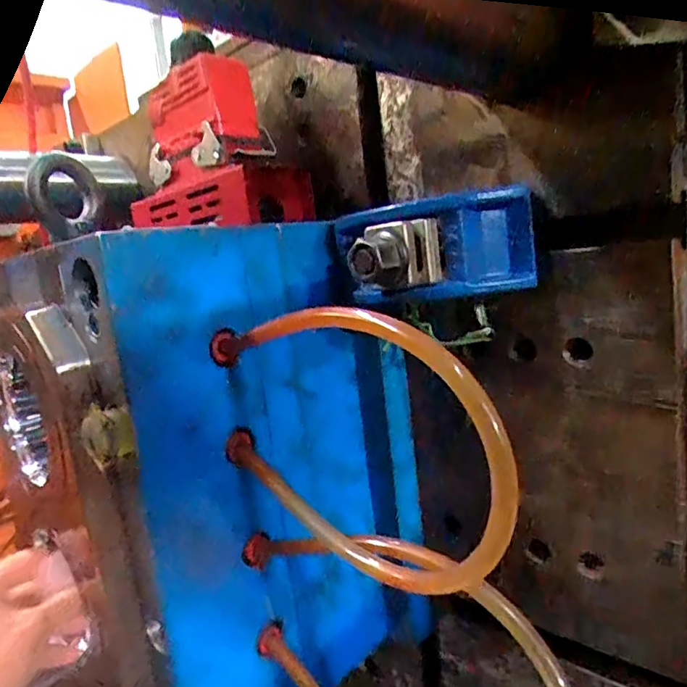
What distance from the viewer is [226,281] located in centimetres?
33.0

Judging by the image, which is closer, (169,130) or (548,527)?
(548,527)

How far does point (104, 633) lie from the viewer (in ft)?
1.08

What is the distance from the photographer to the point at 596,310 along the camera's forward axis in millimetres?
313

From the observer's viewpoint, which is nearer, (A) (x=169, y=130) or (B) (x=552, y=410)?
(B) (x=552, y=410)

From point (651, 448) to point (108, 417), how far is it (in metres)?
0.30

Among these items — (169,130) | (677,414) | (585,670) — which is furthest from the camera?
(169,130)

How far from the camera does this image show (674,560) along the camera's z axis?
12.45 inches

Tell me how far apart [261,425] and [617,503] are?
22.5 cm

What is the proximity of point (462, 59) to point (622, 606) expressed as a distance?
1.133 ft

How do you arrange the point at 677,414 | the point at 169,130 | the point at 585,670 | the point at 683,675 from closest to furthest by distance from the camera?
the point at 677,414 < the point at 683,675 < the point at 585,670 < the point at 169,130

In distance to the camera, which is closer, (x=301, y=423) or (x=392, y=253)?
(x=392, y=253)

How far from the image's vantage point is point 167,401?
30.9cm

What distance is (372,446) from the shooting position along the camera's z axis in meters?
0.42

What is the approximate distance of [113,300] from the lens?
0.29 m

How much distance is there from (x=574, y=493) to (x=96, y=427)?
291mm

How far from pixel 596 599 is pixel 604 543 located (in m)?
0.04

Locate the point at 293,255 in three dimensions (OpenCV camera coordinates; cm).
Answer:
(-3.3, -5.9, 36.6)

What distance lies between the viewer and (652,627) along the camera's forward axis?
335 millimetres

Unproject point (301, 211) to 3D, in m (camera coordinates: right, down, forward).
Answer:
(-0.032, -0.100, 0.414)

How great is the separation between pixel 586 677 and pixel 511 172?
0.34 m

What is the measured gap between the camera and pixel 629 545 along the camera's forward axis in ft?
1.09

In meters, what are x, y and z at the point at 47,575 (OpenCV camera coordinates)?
(-0.205, 0.160, 0.378)
